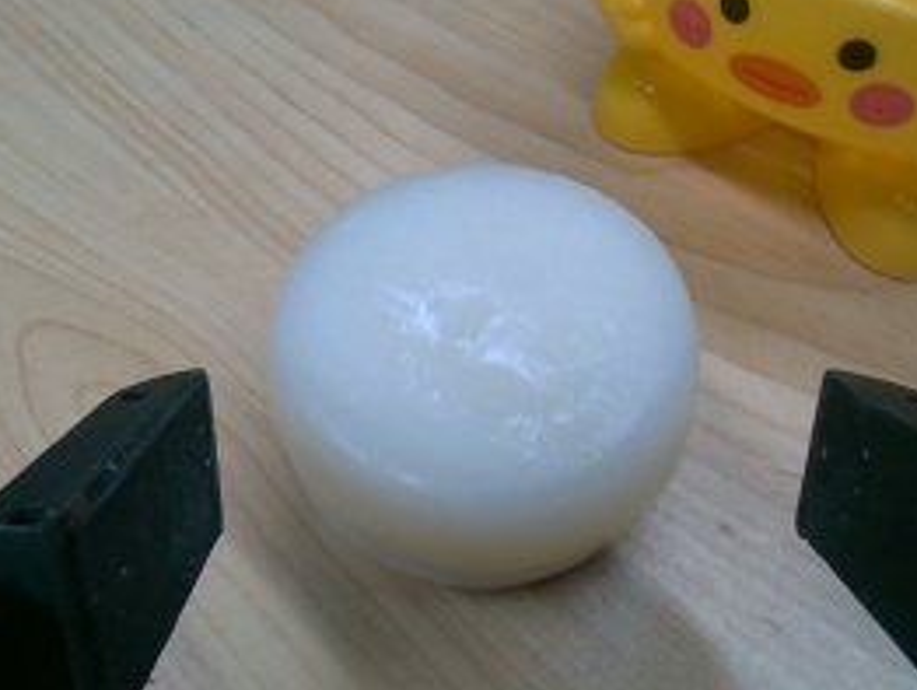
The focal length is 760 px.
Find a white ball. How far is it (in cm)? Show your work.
Position in the image: (488, 341)
Edge pixels: (275, 356), (693, 394)
Apparent span = sqrt((693 - 275)**2 + (394 - 356)**2) = 420 px
Physical span ~ 5.9 cm
Depth = focal length * physical span / apparent span = 760 * 5.9 / 420 = 10.7 cm
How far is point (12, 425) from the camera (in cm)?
14.4
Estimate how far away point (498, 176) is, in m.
0.122
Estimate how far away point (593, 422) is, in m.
0.101
